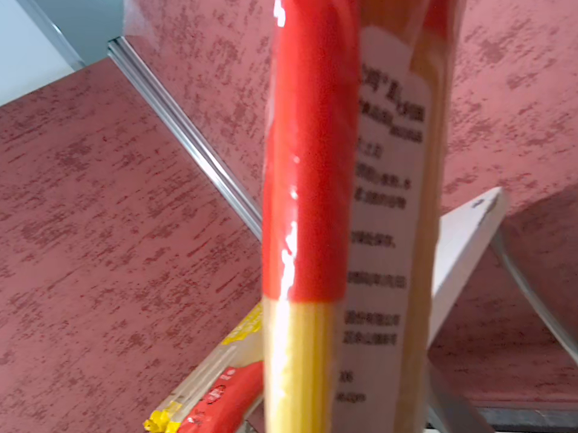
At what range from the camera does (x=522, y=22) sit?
382 mm

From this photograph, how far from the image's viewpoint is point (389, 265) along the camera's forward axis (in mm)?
85

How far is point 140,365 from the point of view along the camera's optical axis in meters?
0.699

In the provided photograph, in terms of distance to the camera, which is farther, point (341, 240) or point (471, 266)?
point (471, 266)

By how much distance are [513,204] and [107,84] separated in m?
0.774

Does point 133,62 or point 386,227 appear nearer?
point 386,227

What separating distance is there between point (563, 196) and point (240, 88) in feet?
1.596

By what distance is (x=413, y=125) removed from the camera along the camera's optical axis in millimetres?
87

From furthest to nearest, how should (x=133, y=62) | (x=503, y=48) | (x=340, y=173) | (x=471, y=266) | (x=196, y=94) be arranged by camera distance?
1. (x=133, y=62)
2. (x=196, y=94)
3. (x=503, y=48)
4. (x=471, y=266)
5. (x=340, y=173)

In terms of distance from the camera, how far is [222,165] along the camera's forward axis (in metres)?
0.872

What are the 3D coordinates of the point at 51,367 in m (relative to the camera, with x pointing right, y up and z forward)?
(-0.389, -0.233, 0.645)

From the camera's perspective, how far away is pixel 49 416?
62.0 centimetres

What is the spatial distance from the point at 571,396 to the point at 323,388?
0.689 m

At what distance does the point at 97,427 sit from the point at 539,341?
27.25 inches

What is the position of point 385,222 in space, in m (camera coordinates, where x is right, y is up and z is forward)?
(0.020, -0.002, 0.084)

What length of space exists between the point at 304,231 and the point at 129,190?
0.803 metres

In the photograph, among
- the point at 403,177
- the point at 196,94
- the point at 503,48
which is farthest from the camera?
the point at 196,94

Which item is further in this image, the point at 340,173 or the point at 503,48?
the point at 503,48

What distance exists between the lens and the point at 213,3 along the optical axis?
63.0 cm

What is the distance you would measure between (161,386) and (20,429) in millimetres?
214

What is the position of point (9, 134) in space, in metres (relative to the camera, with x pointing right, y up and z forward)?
(-0.500, 0.133, 0.749)

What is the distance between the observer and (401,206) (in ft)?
0.283

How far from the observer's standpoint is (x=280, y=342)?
0.209 ft
